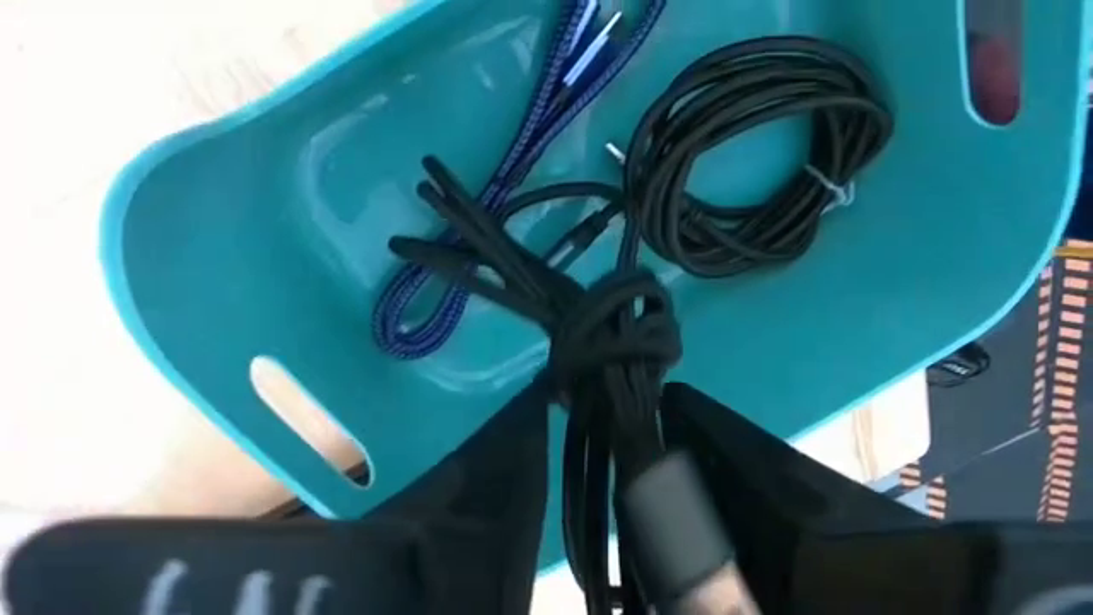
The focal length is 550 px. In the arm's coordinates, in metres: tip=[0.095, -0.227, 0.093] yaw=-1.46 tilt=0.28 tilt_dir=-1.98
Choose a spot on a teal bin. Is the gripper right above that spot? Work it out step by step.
Teal bin: pixel (260, 205)
Where the gripper would land: (516, 238)
Offset right in the image ≈ -0.073 m
Offset up in the image ≈ 0.022 m
Image right, in the arm's axes = (cos(yaw), sin(yaw)) = (cos(-1.46), sin(-1.46)) = (0.111, -0.994)
Image up, in the arm's axes = (-sin(yaw), cos(yaw)) = (0.994, 0.111)
Move = offset right * image right + offset up * image up = -0.073 * (0.111, -0.994) + 0.022 * (0.994, 0.111) = (0.014, 0.075) m
Goal = tip + move = (0.095, -0.227) + (0.014, 0.075) = (0.109, -0.152) m
Distance to move = sqrt(0.014^2 + 0.075^2) = 0.076 m
Lined up (within 0.02 m)? 0.076 >= 0.02, so no
